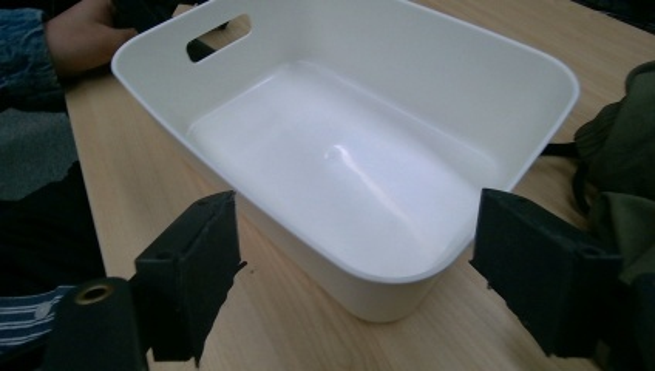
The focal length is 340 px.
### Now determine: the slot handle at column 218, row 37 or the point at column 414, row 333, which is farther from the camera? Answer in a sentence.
I think the slot handle at column 218, row 37.

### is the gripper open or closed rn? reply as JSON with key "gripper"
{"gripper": "open"}

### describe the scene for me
An empty white plastic bin with rounded corners sits on a light wood-look table, with two black gripper fingers in the foreground. A person's hand and denim-look sleeve show at the upper left. Some dark olive fabric is at the right edge.

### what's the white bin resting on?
The white bin is on a light wood-look table.

